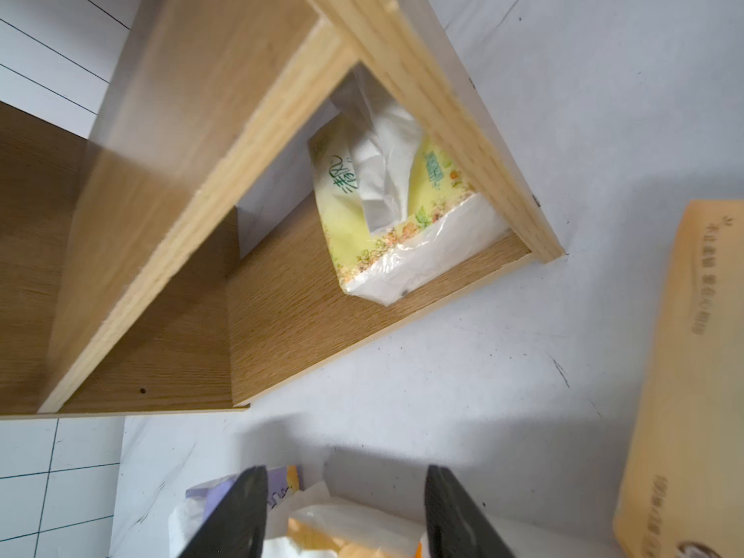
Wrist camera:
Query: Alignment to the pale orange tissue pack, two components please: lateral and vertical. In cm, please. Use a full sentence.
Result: Aiming the tool tip at the pale orange tissue pack without moving forward requires 10.7 cm right and 0.2 cm down.
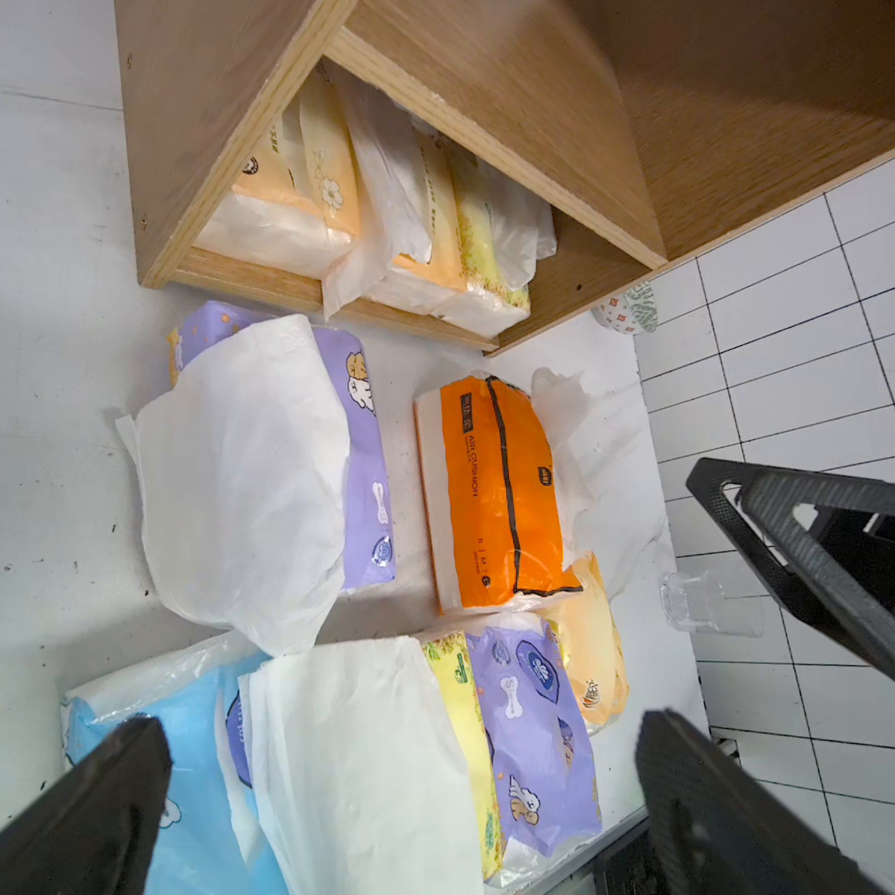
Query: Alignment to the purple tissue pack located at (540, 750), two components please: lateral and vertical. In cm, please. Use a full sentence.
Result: Aiming the tool tip at the purple tissue pack located at (540, 750) without moving forward requires 9.8 cm right and 20.9 cm down.
